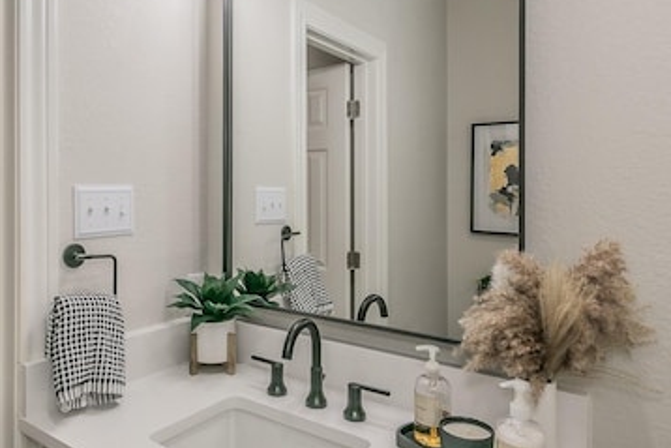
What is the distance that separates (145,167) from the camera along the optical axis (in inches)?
49.2

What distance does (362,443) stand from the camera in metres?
1.00

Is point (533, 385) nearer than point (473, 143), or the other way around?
point (533, 385)

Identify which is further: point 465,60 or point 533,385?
point 465,60

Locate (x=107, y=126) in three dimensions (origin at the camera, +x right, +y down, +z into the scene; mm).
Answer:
(-559, -239, 1140)

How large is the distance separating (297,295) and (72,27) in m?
0.86

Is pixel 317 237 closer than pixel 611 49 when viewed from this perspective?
No

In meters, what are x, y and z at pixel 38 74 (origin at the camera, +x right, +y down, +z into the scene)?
(-0.64, -0.32, 0.97)

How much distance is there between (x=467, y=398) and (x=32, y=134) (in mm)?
1039

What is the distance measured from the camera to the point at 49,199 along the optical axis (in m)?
1.02

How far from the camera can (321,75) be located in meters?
1.25

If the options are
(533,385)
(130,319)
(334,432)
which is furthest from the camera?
(130,319)

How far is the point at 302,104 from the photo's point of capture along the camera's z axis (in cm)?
128

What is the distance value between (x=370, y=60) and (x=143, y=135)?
23.6 inches

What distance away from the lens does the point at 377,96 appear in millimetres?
1171

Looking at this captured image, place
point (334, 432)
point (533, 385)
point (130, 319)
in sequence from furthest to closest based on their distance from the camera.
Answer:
point (130, 319) > point (334, 432) > point (533, 385)

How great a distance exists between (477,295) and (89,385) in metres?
0.82

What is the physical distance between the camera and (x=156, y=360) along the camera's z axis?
1.27 metres

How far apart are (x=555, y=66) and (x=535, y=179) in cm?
21

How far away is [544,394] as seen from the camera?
91 cm

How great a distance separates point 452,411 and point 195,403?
1.77 feet

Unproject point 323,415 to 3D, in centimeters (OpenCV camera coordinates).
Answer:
(-4, 40, 110)

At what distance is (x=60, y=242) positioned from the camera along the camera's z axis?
1.05m
